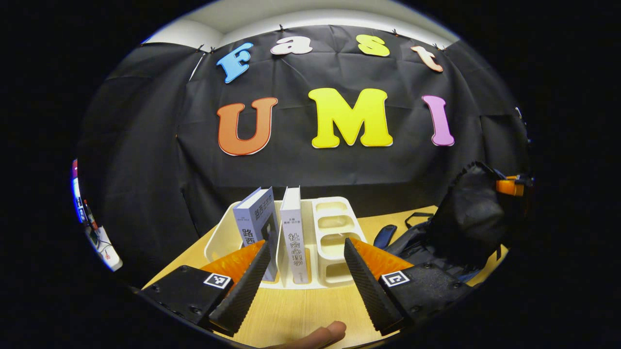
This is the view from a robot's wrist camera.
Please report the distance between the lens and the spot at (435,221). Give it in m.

0.312 m

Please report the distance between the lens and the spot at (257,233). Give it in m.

0.250 m

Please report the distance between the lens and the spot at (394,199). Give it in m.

0.618 m

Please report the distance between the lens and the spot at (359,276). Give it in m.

0.086 m

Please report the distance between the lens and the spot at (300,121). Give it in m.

0.598 m

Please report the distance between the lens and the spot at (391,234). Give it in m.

0.446 m

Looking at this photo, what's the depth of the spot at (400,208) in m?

0.626 m

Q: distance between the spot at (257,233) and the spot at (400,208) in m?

0.649 m

